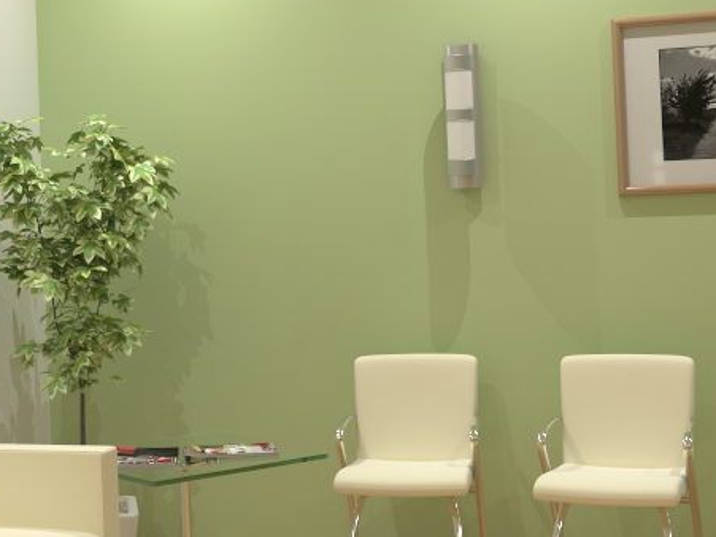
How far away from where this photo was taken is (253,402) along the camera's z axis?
6.04 metres

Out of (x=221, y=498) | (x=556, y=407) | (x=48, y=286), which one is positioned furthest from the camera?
(x=221, y=498)

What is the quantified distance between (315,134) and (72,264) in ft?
3.86

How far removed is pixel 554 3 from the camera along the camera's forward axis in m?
5.65

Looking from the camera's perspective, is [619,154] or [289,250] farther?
[289,250]

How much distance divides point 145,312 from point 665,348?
2.19 m

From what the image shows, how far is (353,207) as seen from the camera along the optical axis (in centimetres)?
589

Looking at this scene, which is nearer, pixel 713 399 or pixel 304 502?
pixel 713 399

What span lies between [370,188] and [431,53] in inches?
24.0

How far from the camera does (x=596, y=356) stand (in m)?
5.51

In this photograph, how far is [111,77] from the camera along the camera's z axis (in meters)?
6.14

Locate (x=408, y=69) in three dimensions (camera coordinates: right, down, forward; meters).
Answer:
(0.21, -0.82, 5.81)

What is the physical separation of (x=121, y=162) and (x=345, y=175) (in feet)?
3.08

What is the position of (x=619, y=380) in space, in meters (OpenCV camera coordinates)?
(0.98, 0.42, 5.45)

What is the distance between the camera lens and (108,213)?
586 centimetres

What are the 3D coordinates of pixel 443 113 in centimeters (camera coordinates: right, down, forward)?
(35, -63, 578)

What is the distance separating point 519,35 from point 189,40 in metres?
1.42

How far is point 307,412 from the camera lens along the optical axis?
19.6 feet

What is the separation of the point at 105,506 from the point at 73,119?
7.69ft

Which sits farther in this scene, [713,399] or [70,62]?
[70,62]

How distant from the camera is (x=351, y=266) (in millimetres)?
5906

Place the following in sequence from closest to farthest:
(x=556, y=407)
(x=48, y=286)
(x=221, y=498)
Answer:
1. (x=48, y=286)
2. (x=556, y=407)
3. (x=221, y=498)

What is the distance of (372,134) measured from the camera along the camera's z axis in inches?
231
